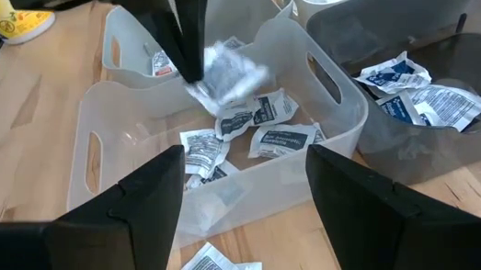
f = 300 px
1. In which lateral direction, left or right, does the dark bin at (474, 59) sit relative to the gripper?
right
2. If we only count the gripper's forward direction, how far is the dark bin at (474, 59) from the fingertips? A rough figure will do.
17 cm
